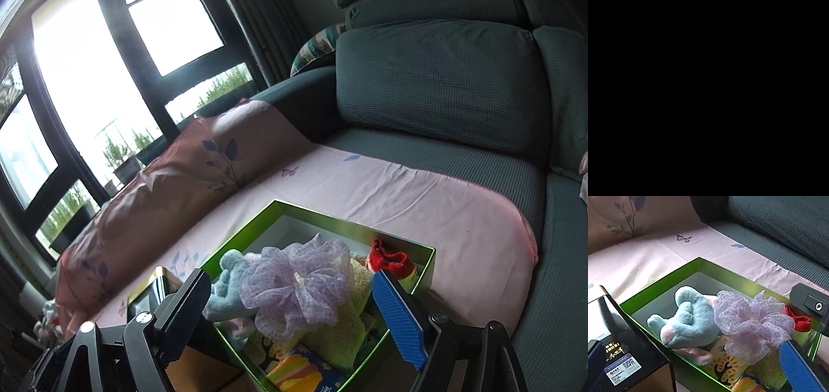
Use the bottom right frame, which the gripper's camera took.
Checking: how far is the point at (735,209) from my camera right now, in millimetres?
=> 783
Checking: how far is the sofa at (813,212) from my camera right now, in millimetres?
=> 605
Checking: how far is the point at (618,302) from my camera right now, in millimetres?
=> 380
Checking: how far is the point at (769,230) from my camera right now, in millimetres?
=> 715
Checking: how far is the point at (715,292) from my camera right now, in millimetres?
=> 427
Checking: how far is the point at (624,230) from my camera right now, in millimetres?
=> 572
